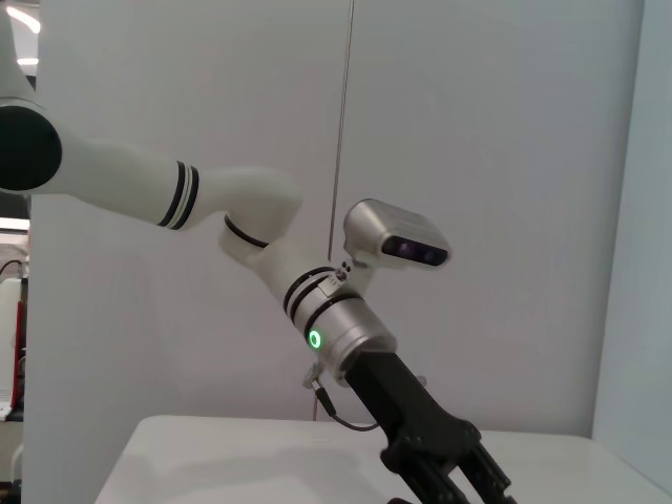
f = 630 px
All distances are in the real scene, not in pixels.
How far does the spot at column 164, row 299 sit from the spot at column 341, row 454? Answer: ~27.4 centimeters
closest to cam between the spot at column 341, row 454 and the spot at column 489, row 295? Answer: the spot at column 341, row 454
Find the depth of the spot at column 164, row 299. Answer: ~74.9 centimeters
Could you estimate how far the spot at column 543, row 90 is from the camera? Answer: ~78.4 centimeters
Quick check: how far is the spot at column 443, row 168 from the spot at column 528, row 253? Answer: ~15.2 centimeters
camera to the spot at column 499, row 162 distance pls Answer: ~78.4 centimeters
